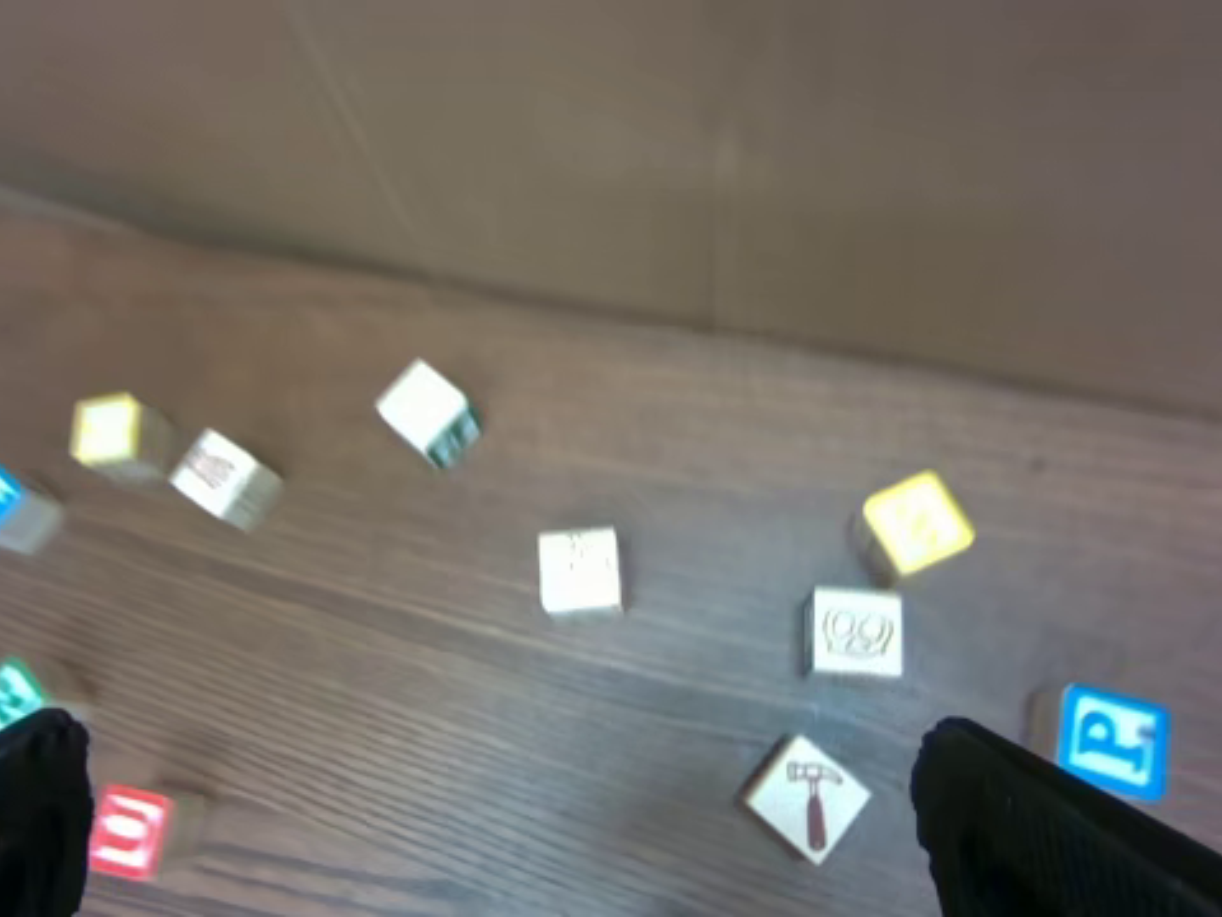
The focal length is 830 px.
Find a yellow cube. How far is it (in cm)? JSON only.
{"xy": [917, 531], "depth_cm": 30.0}
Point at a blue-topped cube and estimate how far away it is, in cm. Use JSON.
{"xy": [1116, 727], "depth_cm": 26.5}
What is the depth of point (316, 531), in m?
0.386
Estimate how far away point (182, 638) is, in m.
0.380
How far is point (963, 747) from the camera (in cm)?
8.6
